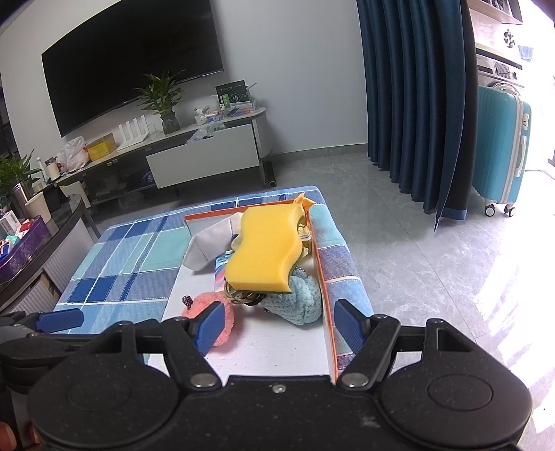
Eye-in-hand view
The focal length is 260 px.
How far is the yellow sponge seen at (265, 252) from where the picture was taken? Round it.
26 cm
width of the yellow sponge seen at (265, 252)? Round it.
7 cm
